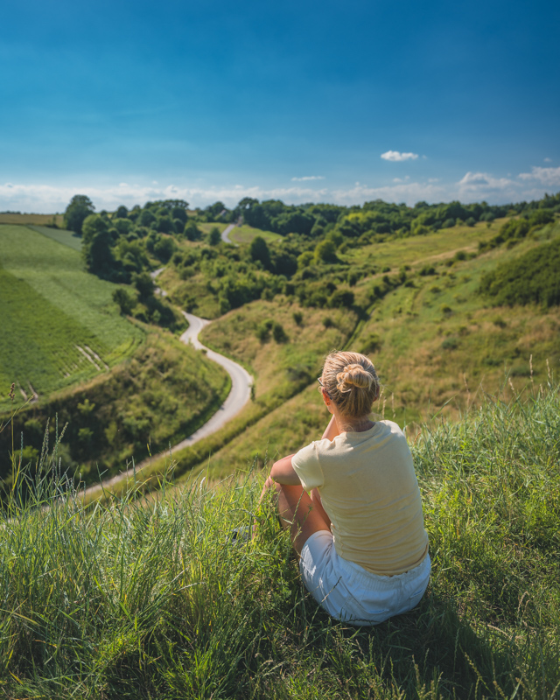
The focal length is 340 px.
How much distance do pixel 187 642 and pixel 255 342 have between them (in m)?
44.1

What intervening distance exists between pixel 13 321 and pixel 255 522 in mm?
38899

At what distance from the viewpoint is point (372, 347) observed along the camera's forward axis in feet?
109

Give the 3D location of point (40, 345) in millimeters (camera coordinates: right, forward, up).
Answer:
(-21239, 30484, 427)

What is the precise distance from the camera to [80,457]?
23.8m

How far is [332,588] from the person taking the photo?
6.69ft

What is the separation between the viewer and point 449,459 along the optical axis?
3387 mm

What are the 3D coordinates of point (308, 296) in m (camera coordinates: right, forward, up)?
(4.20, 50.75, 7.95)

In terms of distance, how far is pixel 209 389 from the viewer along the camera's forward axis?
3359 centimetres

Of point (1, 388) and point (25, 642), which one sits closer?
point (25, 642)

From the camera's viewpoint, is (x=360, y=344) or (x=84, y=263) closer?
(x=360, y=344)

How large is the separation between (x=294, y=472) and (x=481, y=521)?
1563 millimetres

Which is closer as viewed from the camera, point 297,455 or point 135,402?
point 297,455

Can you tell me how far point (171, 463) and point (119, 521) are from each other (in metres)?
0.51

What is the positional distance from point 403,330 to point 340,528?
3377cm

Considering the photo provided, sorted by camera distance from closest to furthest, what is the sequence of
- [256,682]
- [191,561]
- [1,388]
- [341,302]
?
[256,682]
[191,561]
[1,388]
[341,302]

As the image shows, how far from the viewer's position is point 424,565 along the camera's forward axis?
207cm

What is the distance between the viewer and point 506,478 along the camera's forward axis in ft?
9.94

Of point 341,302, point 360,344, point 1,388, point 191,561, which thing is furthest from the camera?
point 341,302

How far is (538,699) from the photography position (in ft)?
4.95

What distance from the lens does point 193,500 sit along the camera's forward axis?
253cm

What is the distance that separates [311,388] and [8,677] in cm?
3046

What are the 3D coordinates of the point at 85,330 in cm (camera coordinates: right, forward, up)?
(-1987, 3506, 201)
